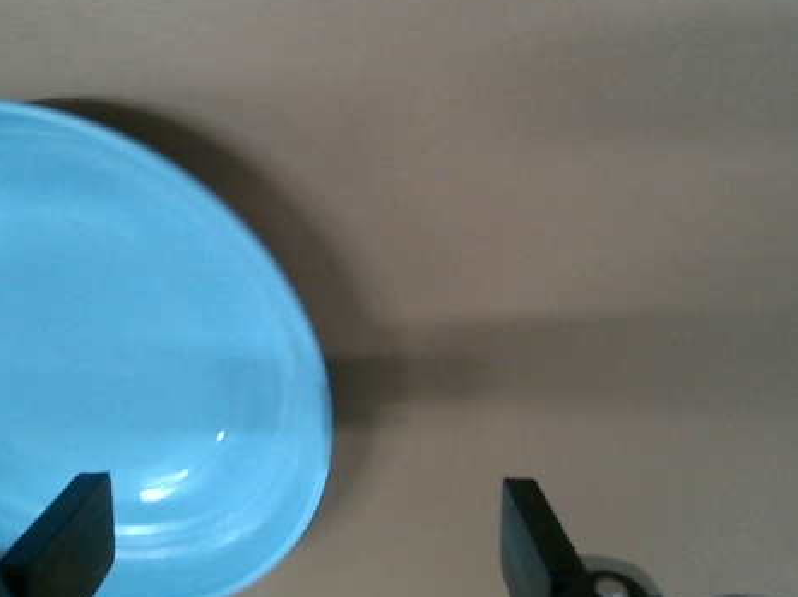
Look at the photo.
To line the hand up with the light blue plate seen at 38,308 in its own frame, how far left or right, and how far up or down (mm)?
100 millimeters left / 32 millimeters up
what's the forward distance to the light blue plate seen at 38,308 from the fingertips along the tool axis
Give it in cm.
Roughly 7.2 centimeters
